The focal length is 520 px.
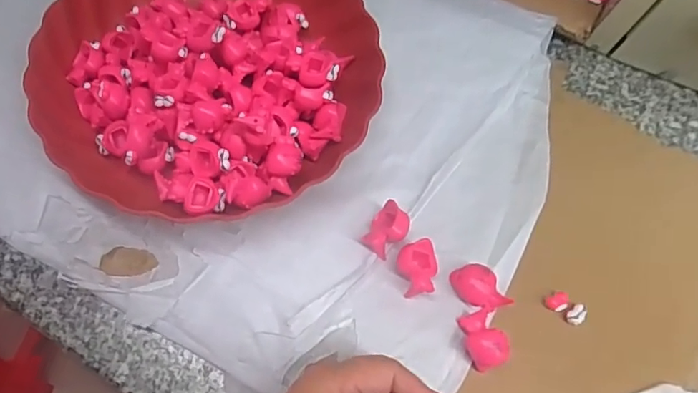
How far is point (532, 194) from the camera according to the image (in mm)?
394

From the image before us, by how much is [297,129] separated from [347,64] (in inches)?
3.01

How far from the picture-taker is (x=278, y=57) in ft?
1.206

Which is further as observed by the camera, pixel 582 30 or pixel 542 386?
pixel 582 30

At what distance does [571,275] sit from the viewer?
37.4 cm

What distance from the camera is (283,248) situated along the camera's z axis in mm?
341

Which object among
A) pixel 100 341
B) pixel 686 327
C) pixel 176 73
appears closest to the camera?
pixel 100 341

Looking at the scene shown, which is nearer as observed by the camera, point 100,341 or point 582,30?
point 100,341

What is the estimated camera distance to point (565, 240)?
15.12 inches

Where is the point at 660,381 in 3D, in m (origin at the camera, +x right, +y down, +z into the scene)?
(0.182, 0.111, 0.361)

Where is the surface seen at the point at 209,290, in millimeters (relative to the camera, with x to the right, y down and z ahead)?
(-91, 61, 324)

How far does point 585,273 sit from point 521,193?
0.063m

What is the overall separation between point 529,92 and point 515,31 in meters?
0.054

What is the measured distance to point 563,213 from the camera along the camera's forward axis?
39.2cm

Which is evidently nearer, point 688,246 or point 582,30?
point 688,246

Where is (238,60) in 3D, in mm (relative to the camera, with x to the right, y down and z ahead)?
(-83, -100, 370)

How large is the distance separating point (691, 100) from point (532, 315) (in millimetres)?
240

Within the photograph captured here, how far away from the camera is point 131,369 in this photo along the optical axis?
308 mm

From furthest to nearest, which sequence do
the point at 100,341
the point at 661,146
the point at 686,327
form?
1. the point at 661,146
2. the point at 686,327
3. the point at 100,341

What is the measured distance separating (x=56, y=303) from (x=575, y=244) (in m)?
0.348

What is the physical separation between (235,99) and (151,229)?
106 millimetres

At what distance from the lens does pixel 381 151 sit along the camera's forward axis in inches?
15.50

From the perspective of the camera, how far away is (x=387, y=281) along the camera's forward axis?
0.351 m
